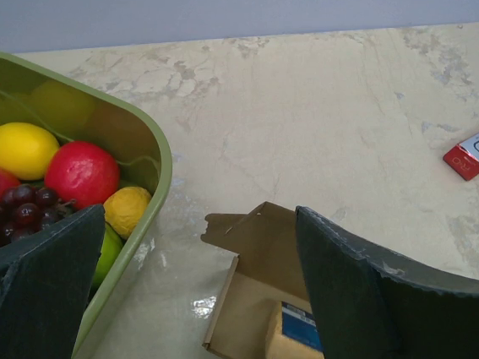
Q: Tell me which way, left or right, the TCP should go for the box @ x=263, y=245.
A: Right, that's it.
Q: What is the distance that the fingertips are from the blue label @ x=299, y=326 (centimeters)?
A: Close to 23.9 cm.
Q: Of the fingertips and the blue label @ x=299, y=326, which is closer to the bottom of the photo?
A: The blue label @ x=299, y=326 is nearer the bottom of the photo than the fingertips.
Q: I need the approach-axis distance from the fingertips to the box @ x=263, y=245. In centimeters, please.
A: 6.9 cm from the fingertips.
